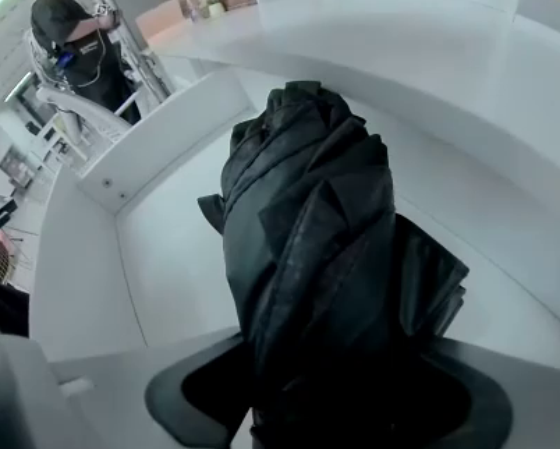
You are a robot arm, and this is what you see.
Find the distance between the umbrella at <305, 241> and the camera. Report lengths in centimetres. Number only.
7.2
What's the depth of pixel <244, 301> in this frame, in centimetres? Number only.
8.3
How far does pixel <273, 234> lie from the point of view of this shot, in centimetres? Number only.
7.9
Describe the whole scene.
A dark, folded bundle of fabric that looks like a closed umbrella is held upright between dark gripper fingers, above a white surface with raised sides. In the upper left, a person in dark clothes and a cap stands beside some equipment. The room around them is bright, with mostly white furniture.
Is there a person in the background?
Yes, a person in dark clothing is at the upper left.
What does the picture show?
It shows a close view of dark, folded fabric, apparently a closed umbrella, in front of a white surface with raised edges.
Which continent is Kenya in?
Kenya is in Africa.
